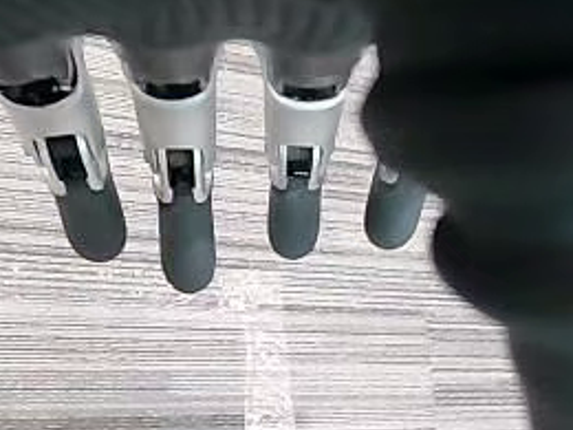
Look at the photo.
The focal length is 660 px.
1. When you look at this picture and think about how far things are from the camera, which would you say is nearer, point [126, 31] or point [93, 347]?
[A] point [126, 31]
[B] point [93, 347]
[A] point [126, 31]
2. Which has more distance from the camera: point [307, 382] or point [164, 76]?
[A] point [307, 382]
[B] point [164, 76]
[A] point [307, 382]
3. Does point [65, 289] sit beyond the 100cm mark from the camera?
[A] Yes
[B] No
[B] No
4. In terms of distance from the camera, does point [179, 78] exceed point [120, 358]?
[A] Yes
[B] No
[B] No
